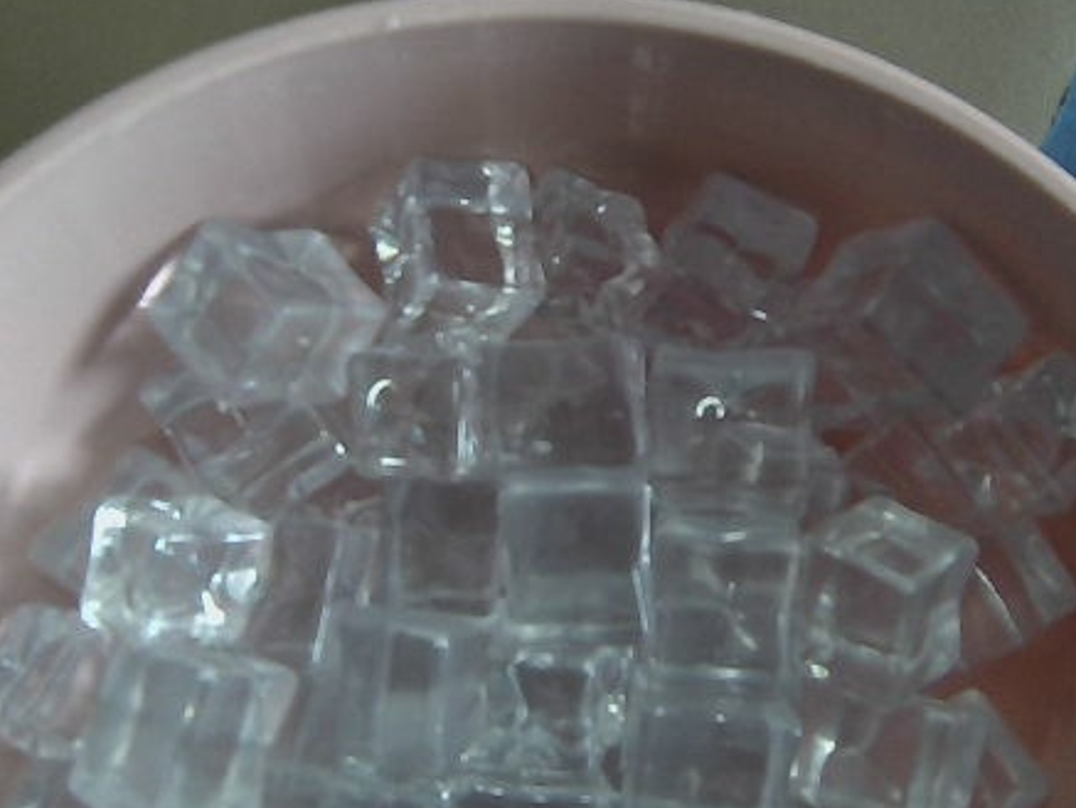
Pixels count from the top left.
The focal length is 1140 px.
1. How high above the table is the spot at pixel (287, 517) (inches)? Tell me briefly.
Relative to the table, the height of the spot at pixel (287, 517) is 2.3 inches.
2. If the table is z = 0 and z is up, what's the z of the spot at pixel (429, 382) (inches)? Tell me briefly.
The spot at pixel (429, 382) is 2.2 inches above the table.
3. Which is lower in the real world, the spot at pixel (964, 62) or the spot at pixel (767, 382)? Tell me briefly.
The one that's lower is the spot at pixel (964, 62).
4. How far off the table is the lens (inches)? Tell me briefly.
The camera is 9.1 inches above the table.
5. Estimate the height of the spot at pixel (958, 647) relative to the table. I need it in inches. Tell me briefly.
Measured up from the table, the spot at pixel (958, 647) is at 2.1 inches.
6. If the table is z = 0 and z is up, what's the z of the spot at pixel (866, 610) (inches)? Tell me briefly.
Measured up from the table, the spot at pixel (866, 610) is at 2.4 inches.
